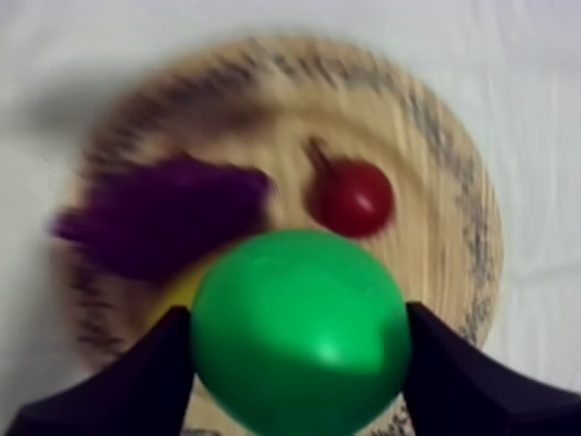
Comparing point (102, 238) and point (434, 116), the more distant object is point (434, 116).
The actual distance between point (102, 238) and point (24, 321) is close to 122 millimeters.
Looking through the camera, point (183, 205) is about 254 millimeters away.
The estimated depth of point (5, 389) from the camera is 289 millimeters.
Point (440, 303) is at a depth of 332 millimeters.
